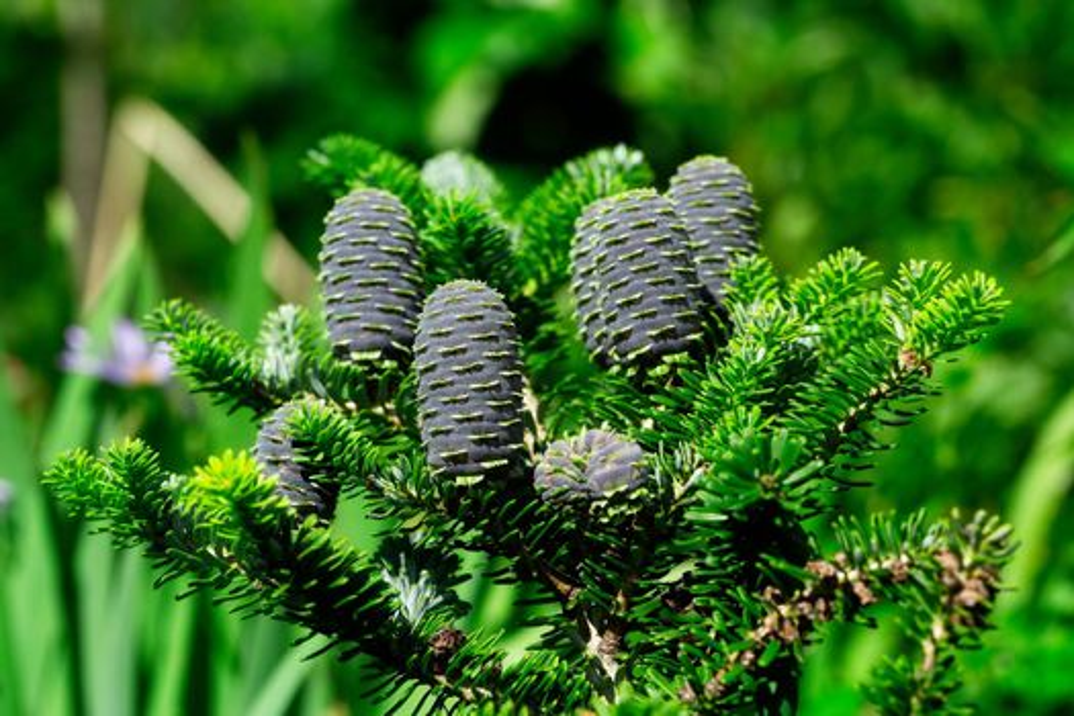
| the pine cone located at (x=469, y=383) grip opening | 1.0 inches |
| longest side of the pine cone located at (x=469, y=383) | 2.0 inches |
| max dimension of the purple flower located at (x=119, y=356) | 2.3 inches |
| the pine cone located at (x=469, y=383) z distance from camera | 19.2 inches |
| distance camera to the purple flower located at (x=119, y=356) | 40.4 inches |
